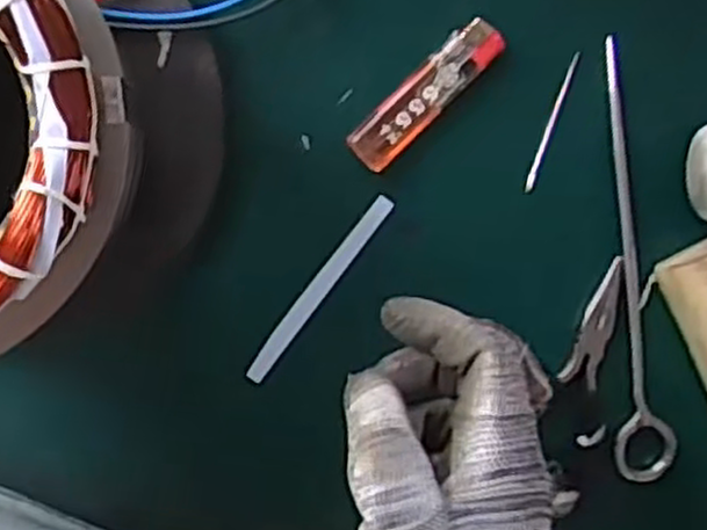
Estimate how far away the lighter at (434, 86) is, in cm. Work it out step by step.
Edges: (359, 160), (494, 26)
True span ≈ 9.1 cm
Span in pixels = sqrt((494 - 359)^2 + (160 - 26)^2) = 190 px
Focal length ≈ 880 px
Depth = focal length * true span / span in pixels = 880 * 9.1 / 190 = 42.1 cm
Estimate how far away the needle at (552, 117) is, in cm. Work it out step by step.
Edges: (577, 51), (526, 193)
True span ≈ 7.4 cm
Span in pixels = sqrt((577 - 526)^2 + (193 - 51)^2) = 151 px
Depth = focal length * true span / span in pixels = 880 * 7.4 / 151 = 43.1 cm
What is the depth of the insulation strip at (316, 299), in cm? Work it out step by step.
Edges: (388, 197), (248, 380)
True span ≈ 11.3 cm
Span in pixels = sqrt((388 - 248)^2 + (380 - 197)^2) = 230 px
Depth = focal length * true span / span in pixels = 880 * 11.3 / 230 = 43.2 cm
